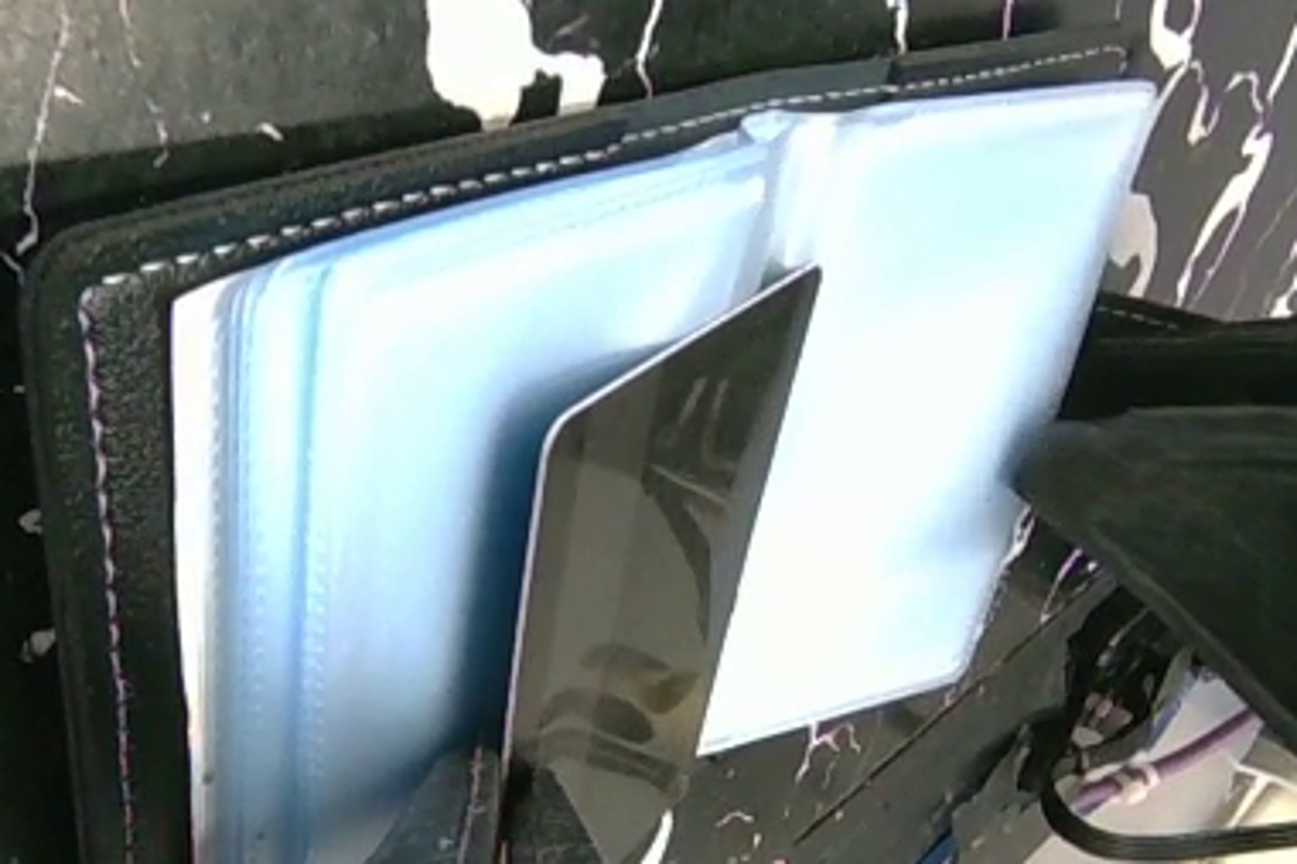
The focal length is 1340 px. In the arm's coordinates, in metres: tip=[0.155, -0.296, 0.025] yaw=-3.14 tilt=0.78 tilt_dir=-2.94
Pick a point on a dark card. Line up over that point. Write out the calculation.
Dark card: at (646, 578)
Where the gripper would land: (431, 733)
Offset right in the image ≈ 0.022 m
Offset up in the image ≈ 0.018 m
Image right, in the arm's axes = (cos(yaw), sin(yaw)) = (cos(-3.14), sin(-3.14)) = (-1.000, -0.002)
Image up, in the arm's axes = (-sin(yaw), cos(yaw)) = (0.002, -1.000)
Move = offset right · image right + offset up · image up = 0.022 · (-1.000, -0.002) + 0.018 · (0.002, -1.000) = (-0.022, -0.018) m
New position = tip + move = (0.155, -0.296) + (-0.022, -0.018) = (0.133, -0.314) m
Length of the move = √((-0.022)² + (-0.018)²) = 0.028 m
Lined up before the move (within 0.02 m)? 0.028 ≥ 0.02, so no
